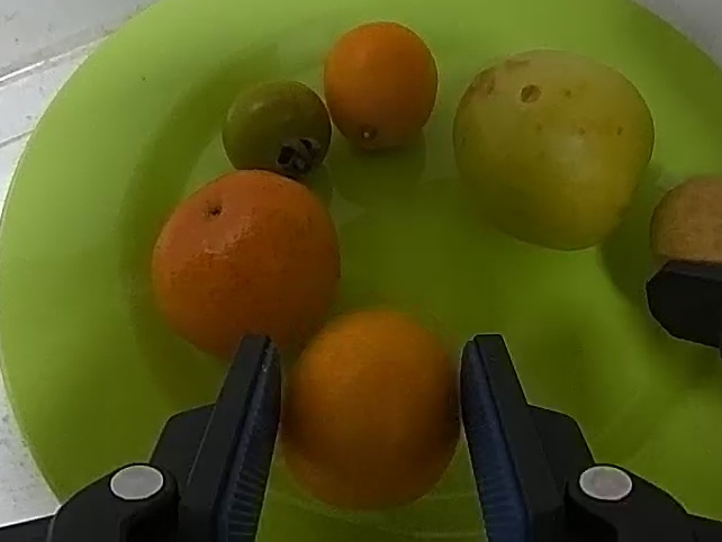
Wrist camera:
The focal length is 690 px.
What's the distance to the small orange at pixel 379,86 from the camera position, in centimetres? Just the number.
18.1
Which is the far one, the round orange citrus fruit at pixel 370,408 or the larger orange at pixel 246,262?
larger orange
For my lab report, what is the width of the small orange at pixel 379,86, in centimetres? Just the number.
3.1
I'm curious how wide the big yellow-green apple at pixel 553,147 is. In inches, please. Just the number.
1.9
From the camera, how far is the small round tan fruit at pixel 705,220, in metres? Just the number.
0.142
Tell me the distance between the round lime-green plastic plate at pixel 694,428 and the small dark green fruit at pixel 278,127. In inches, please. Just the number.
5.0
